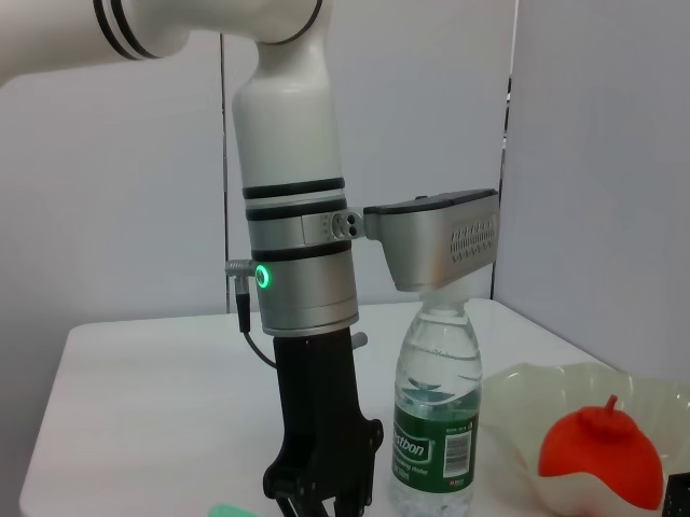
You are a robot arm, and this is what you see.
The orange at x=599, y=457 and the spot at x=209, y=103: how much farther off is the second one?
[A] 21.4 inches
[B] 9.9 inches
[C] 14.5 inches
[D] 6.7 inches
[C] 14.5 inches
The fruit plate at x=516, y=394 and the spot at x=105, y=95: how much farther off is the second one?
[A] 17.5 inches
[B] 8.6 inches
[B] 8.6 inches
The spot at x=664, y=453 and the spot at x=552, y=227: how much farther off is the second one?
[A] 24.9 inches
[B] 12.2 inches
[B] 12.2 inches
